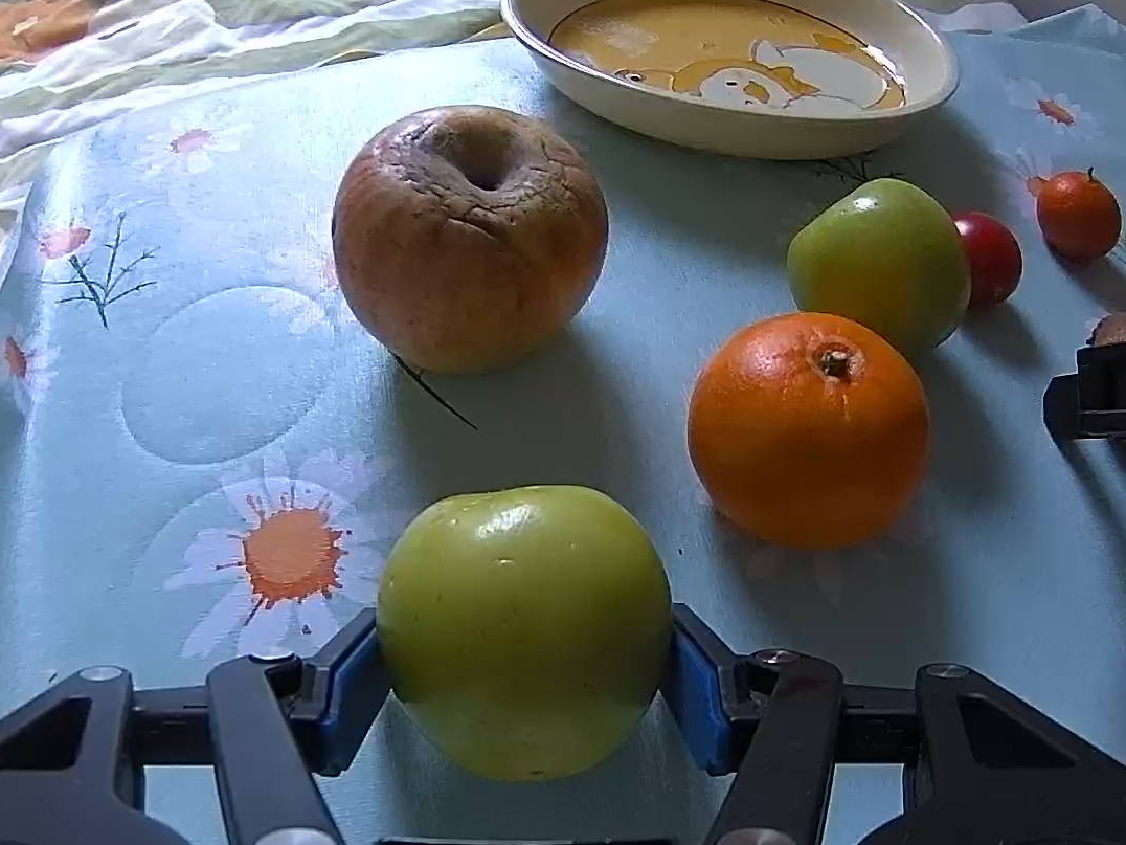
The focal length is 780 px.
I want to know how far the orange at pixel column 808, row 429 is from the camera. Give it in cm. 15.7
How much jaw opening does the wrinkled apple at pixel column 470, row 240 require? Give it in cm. 6.9
